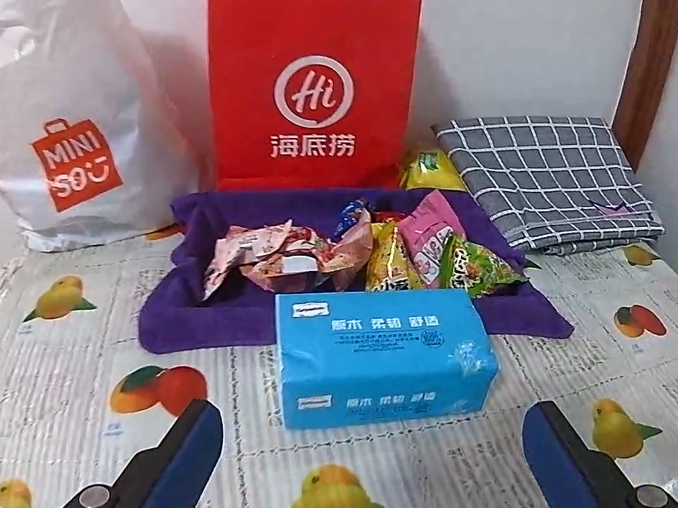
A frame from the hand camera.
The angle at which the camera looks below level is 36 degrees.
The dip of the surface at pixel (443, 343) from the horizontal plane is 7 degrees.
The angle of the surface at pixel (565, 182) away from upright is 69 degrees.
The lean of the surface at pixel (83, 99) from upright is 9 degrees.
